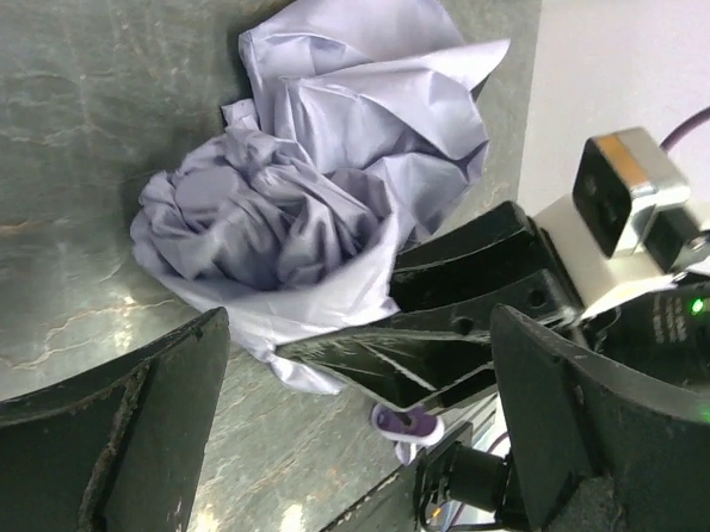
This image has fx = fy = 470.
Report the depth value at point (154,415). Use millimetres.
Maybe 97 millimetres.
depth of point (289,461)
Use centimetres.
27.6 centimetres.
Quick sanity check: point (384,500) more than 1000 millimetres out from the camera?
nope
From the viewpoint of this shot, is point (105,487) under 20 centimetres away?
yep
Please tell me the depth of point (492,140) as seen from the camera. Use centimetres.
About 59.6 centimetres.
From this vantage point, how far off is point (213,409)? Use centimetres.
The depth is 13.6 centimetres.
